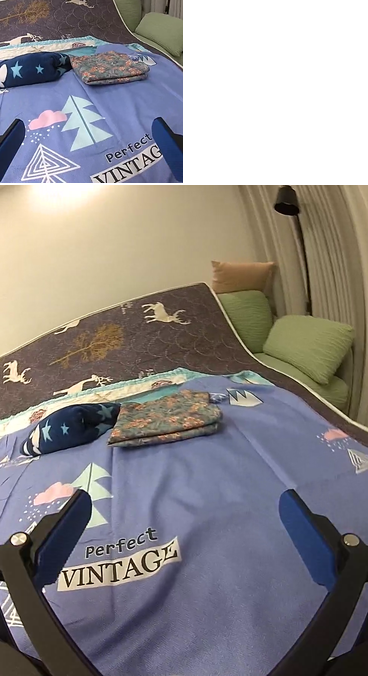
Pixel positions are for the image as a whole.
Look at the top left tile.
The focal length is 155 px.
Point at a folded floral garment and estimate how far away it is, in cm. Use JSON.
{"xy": [110, 68], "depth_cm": 47.1}
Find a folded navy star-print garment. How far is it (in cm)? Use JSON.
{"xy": [31, 73], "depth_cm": 44.3}
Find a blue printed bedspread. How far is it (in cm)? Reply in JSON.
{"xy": [116, 113], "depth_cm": 33.1}
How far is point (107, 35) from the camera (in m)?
1.08
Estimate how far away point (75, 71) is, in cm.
49.0
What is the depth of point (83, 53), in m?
0.80
